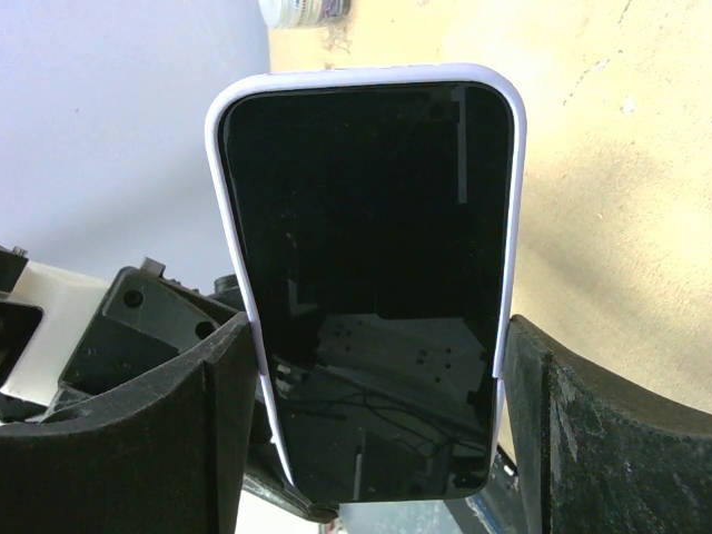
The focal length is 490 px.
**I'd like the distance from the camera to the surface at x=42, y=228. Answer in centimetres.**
The camera is 62.2 cm from the surface at x=42, y=228.

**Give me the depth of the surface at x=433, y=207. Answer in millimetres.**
Looks like 119 mm.

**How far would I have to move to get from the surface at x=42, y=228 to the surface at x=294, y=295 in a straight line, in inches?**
Approximately 24.3 in.

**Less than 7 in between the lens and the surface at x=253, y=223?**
yes

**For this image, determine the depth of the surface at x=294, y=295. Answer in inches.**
5.2 in from the camera.

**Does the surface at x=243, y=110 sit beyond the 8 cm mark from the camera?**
yes

